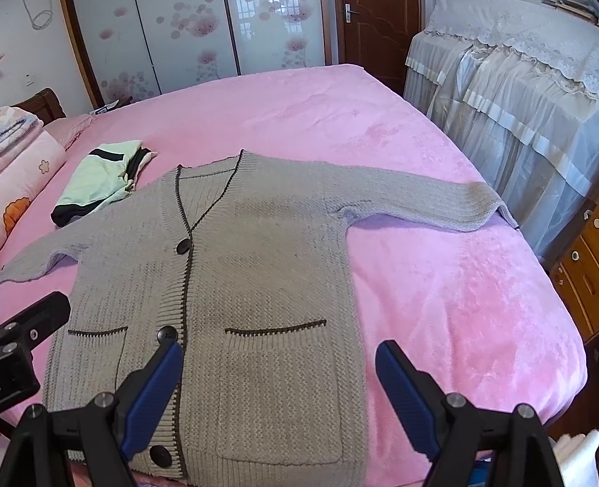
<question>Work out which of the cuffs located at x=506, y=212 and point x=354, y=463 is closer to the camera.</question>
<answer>point x=354, y=463</answer>
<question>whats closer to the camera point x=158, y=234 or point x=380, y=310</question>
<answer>point x=380, y=310</answer>
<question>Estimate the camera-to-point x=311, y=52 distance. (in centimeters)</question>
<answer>182.3</answer>
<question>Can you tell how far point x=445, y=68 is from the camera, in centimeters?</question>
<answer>114.9</answer>
